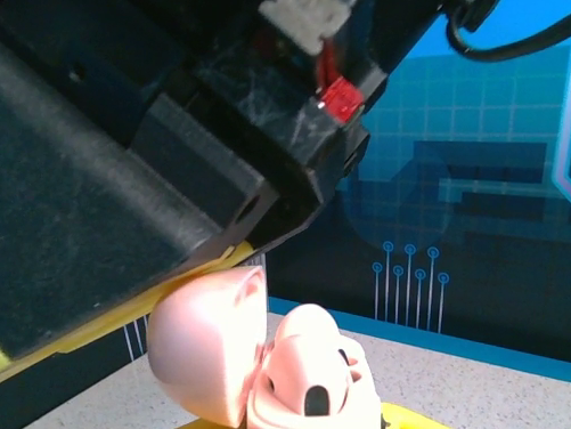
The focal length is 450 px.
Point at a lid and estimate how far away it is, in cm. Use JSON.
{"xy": [207, 329], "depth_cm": 6.0}
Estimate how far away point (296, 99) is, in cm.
6.2
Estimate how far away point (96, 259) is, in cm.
6.1
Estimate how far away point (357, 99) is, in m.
0.066
